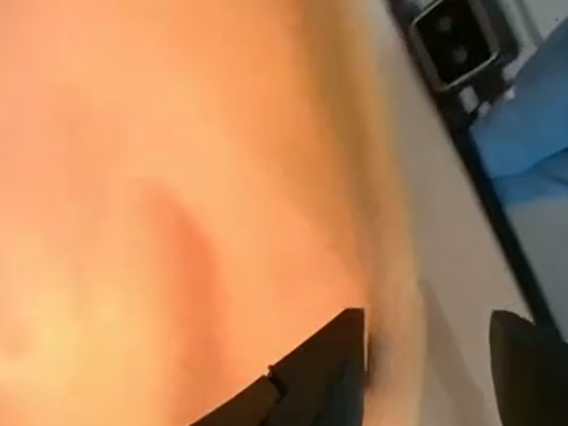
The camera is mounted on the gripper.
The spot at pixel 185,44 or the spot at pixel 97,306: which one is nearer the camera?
The spot at pixel 97,306
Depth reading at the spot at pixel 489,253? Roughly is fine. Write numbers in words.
Twenty-nine centimetres
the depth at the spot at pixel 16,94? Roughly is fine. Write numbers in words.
Twenty centimetres
